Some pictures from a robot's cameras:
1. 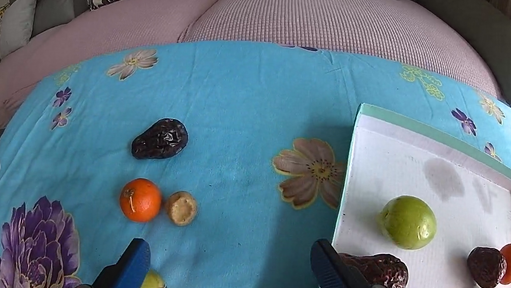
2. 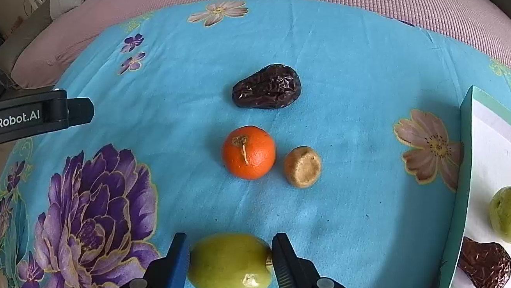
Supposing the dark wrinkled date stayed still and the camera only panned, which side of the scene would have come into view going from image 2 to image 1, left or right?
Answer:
right
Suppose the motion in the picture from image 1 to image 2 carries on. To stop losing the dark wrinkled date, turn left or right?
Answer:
right
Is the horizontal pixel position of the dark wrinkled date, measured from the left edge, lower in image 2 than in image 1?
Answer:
no
